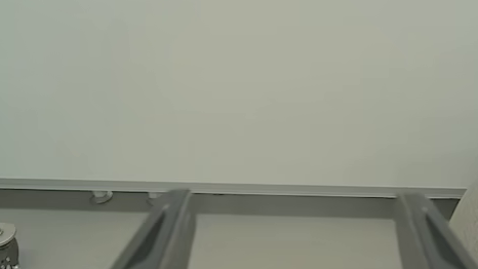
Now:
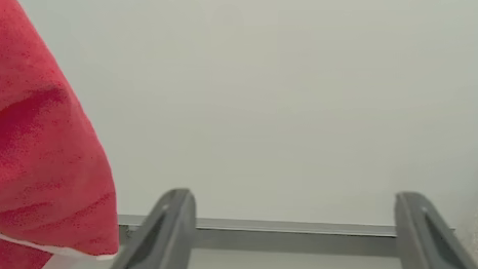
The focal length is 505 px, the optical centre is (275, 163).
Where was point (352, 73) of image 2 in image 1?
[367, 33]
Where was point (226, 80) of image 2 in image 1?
[242, 44]
